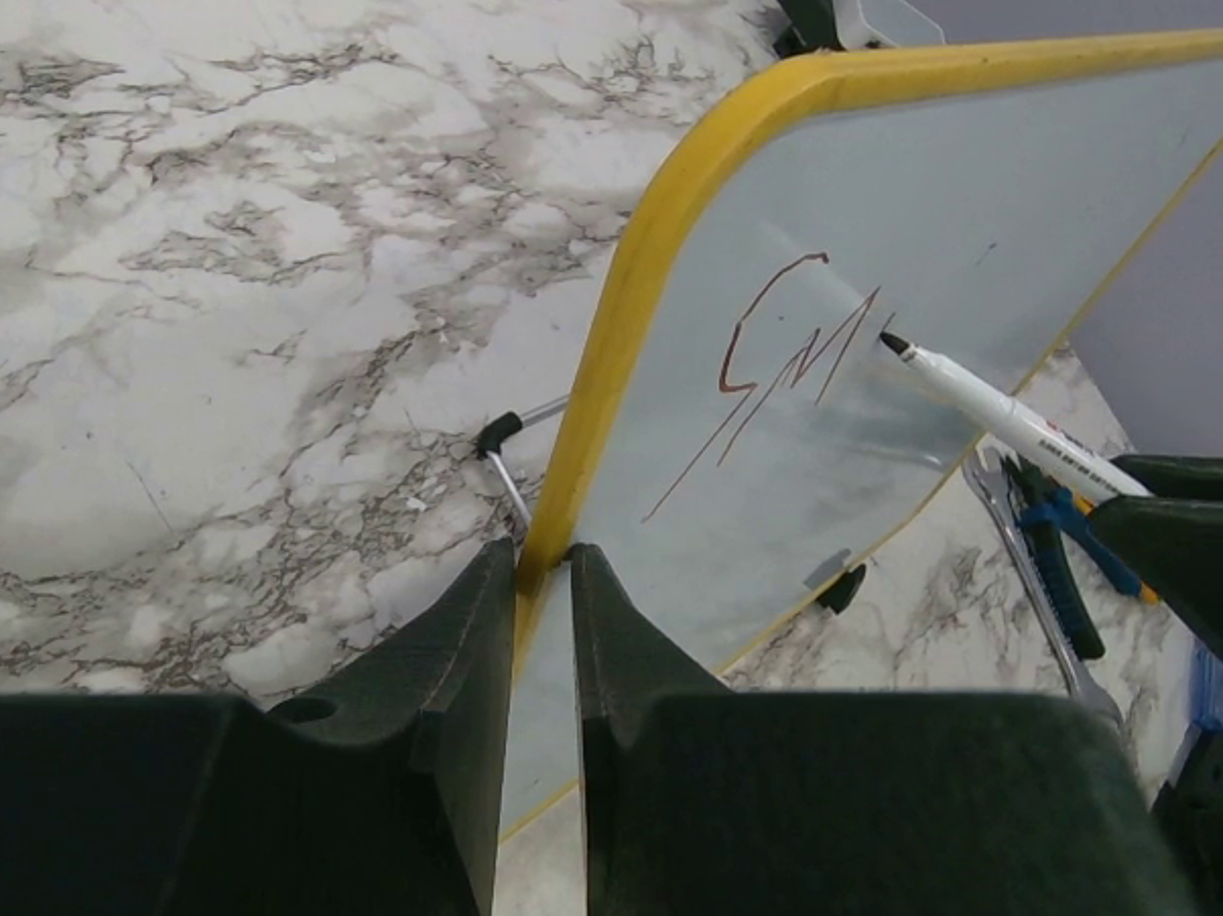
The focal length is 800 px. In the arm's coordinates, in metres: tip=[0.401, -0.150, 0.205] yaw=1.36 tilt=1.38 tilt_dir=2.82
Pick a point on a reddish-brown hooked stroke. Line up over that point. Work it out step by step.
Reddish-brown hooked stroke: at (805, 358)
Going straight down, the gripper lands at: (543, 561)
Gap right in the picture ~ 0.042 m
Gap up in the picture ~ 0.040 m
Picture right, in the arm's axes = (cos(yaw), sin(yaw)) = (cos(1.36), sin(1.36)) = (0.209, 0.978)
Picture up, in the arm's axes = (-sin(yaw), cos(yaw)) = (-0.978, 0.209)
Move = gap right * picture right + gap up * picture up = 0.042 * (0.209, 0.978) + 0.040 * (-0.978, 0.209) = (-0.030, 0.049) m
Goal = tip + move = (0.401, -0.150) + (-0.030, 0.049) = (0.371, -0.101) m
Length of the move = sqrt((-0.030)**2 + 0.049**2) = 0.057 m
Lined up to begin with (within 0.02 m)? 0.057 >= 0.02, so no
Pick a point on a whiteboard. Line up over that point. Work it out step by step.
Whiteboard: at (959, 222)
Going straight down, the gripper lands at: (543, 561)
Gap right in the picture ~ 0.067 m
Gap up in the picture ~ 0.069 m
Picture right, in the arm's axes = (cos(yaw), sin(yaw)) = (cos(1.36), sin(1.36)) = (0.209, 0.978)
Picture up, in the arm's axes = (-sin(yaw), cos(yaw)) = (-0.978, 0.209)
Move = gap right * picture right + gap up * picture up = 0.067 * (0.209, 0.978) + 0.069 * (-0.978, 0.209) = (-0.053, 0.080) m
Goal = tip + move = (0.401, -0.150) + (-0.053, 0.080) = (0.348, -0.070) m
Length of the move = sqrt((-0.053)**2 + 0.080**2) = 0.096 m
Lined up to begin with (within 0.02 m)? 0.096 >= 0.02, so no
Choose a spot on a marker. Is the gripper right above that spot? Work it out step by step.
Marker: at (1026, 431)
Going straight down, the gripper lands at: (543, 561)
Gap right in the picture ~ 0.109 m
Gap up in the picture ~ 0.041 m
Picture right, in the arm's axes = (cos(yaw), sin(yaw)) = (cos(1.36), sin(1.36)) = (0.209, 0.978)
Picture up, in the arm's axes = (-sin(yaw), cos(yaw)) = (-0.978, 0.209)
Move = gap right * picture right + gap up * picture up = 0.109 * (0.209, 0.978) + 0.041 * (-0.978, 0.209) = (-0.017, 0.115) m
Goal = tip + move = (0.401, -0.150) + (-0.017, 0.115) = (0.384, -0.035) m
Length of the move = sqrt((-0.017)**2 + 0.115**2) = 0.116 m
Lined up (within 0.02 m)? 0.116 >= 0.02, so no
